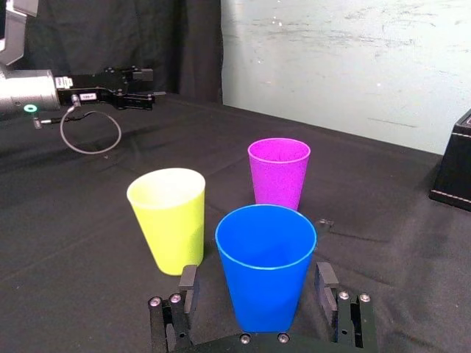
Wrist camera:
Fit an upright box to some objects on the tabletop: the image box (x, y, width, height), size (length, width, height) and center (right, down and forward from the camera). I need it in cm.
- blue cup: [216, 204, 100, 128], [6.3, 6.3, 8.3], [2.0, 7.1, 20.5] cm

